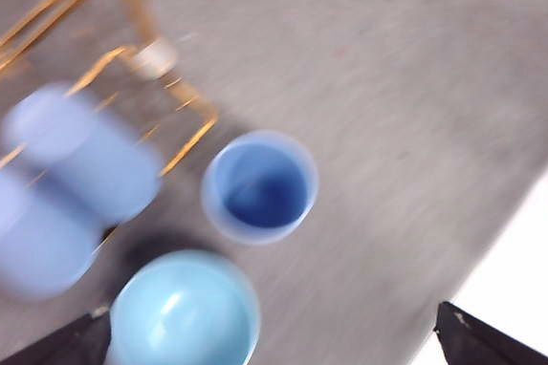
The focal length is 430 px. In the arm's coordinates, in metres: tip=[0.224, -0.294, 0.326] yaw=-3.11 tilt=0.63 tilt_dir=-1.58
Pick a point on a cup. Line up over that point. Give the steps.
Cup: pixel (260, 183)
Going straight down, the gripper lands at: (267, 331)
Gap right in the picture ≈ -0.007 m
Gap up in the picture ≈ 0.128 m
Picture right, in the arm's axes = (cos(yaw), sin(yaw)) = (cos(-3.11), sin(-3.11)) = (-1.000, -0.032)
Picture up, in the arm's axes = (-sin(yaw), cos(yaw)) = (0.032, -1.000)
Move = gap right × picture right + gap up × picture up = -0.007 × (-1.000, -0.032) + 0.128 × (0.032, -1.000) = (0.011, -0.128) m
Target = tip + move = (0.224, -0.294) + (0.011, -0.128) = (0.235, -0.422) m
Length of the move = √(0.011² + (-0.128)²) = 0.128 m
Lined up already (within 0.02 m)? 0.128 ≥ 0.02, so no
